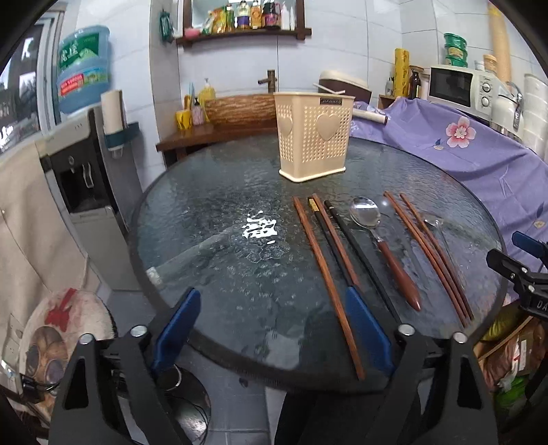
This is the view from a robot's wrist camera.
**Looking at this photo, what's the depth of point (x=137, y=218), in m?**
0.293 m

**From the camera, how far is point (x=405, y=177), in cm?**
39.7 cm

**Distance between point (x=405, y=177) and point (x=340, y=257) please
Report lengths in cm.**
32.8 cm

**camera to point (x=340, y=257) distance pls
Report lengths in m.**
0.212 m

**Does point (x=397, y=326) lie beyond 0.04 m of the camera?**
yes

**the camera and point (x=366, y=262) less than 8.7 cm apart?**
no

